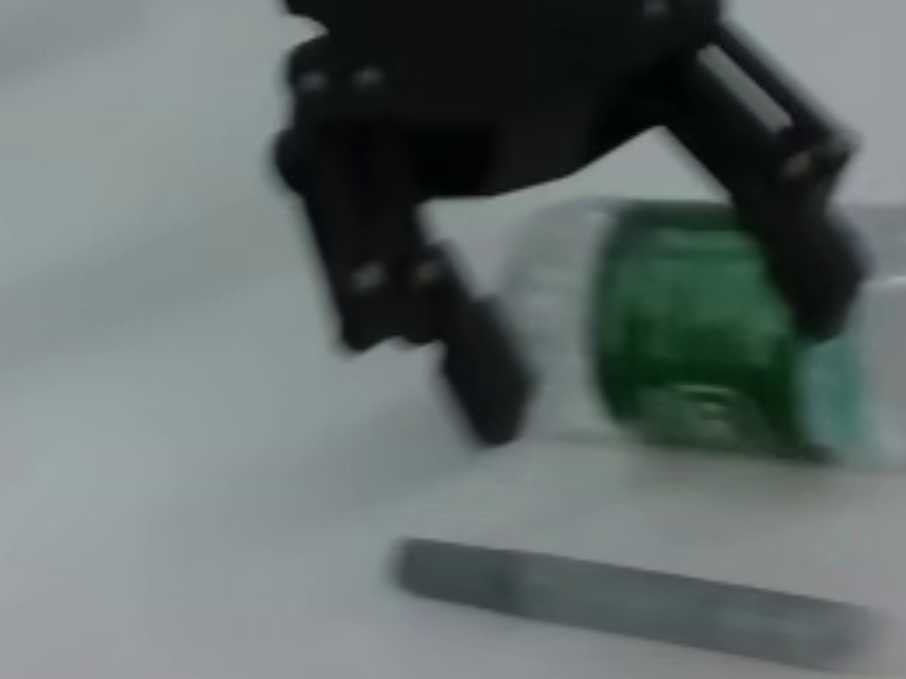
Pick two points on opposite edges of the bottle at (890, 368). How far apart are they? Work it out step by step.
True size ≈ 6.1 cm
Opposite edges: (889, 467), (893, 208)
Size in pixels = sqrt((893 - 889)^2 + (467 - 208)^2) = 259 px
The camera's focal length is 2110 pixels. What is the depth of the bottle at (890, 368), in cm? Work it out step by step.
Depth = focal length * true size / size in pixels = 2110 * 6.1 / 259 = 49.7 cm
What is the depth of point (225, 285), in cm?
66.5
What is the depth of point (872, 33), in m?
0.698
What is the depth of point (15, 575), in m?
0.562
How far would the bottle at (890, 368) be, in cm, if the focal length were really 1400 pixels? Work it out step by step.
Depth = focal length * true size / size in pixels = 1400 * 6.1 / 259 = 33.0 cm
